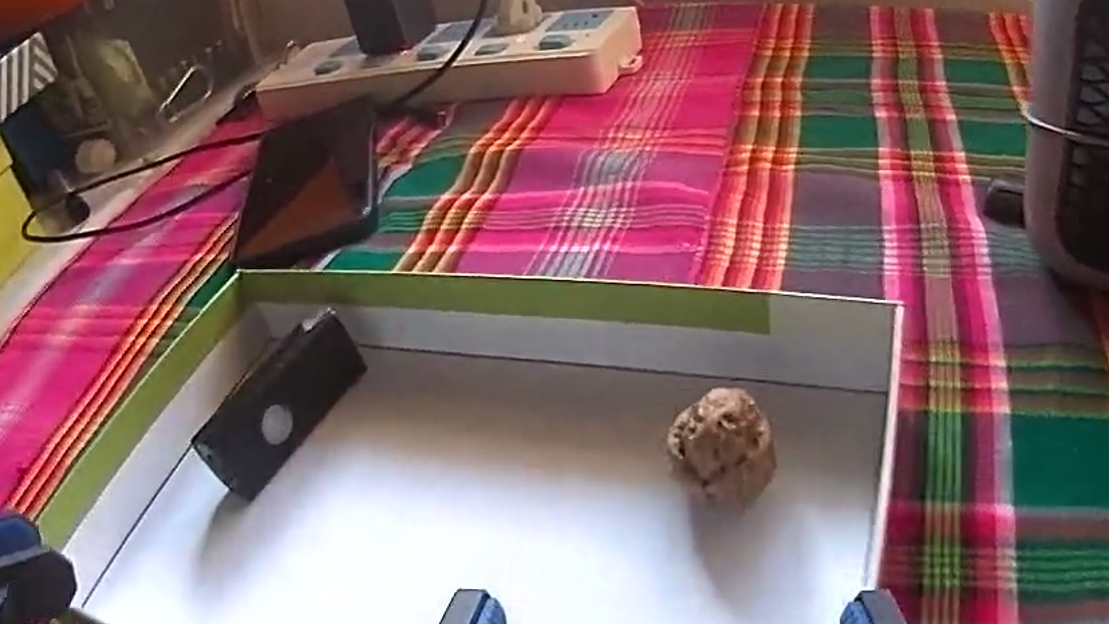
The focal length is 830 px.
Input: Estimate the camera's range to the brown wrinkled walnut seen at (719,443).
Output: Around 203 millimeters.
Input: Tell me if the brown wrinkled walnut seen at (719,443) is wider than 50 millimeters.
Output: No.
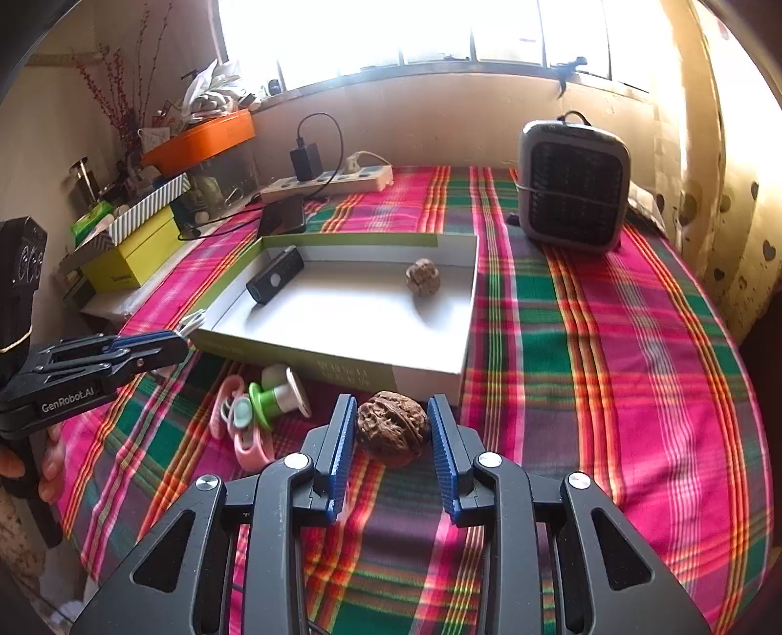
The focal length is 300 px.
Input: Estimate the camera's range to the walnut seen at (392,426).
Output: Around 109 millimeters.
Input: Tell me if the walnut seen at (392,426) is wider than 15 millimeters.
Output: Yes.
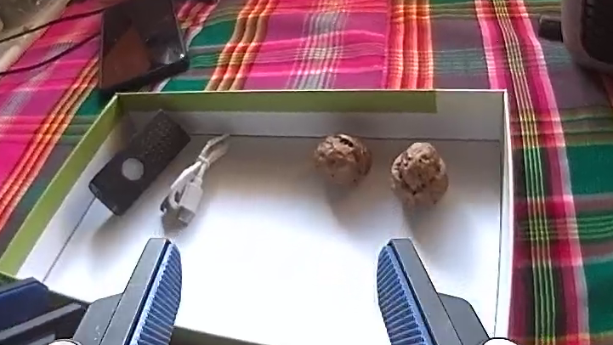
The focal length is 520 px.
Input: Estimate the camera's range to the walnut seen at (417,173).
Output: Around 235 millimeters.
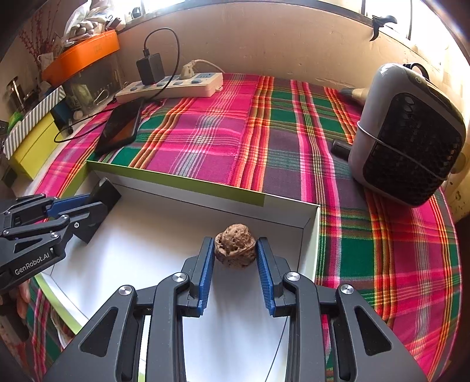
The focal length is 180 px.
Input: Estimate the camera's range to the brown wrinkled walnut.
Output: Around 105 millimeters.
